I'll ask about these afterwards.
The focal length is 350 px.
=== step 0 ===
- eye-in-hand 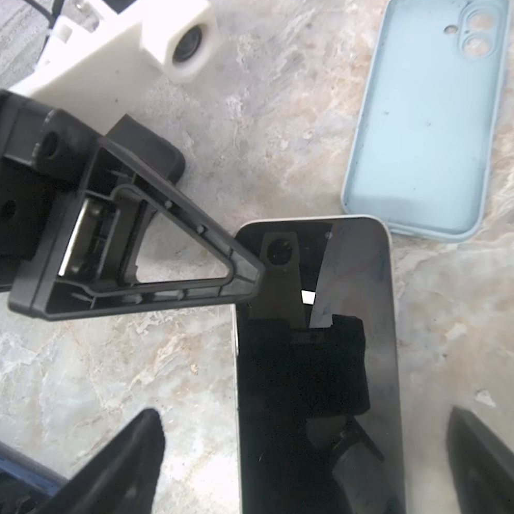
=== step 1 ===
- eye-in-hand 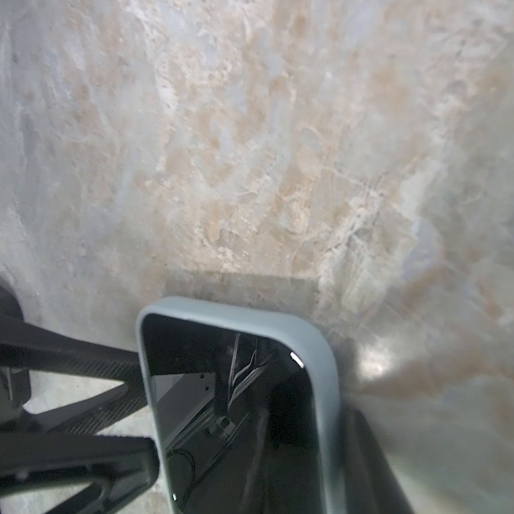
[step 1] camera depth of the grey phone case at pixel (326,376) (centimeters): 8.9
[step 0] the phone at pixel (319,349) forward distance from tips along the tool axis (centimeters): 6.2
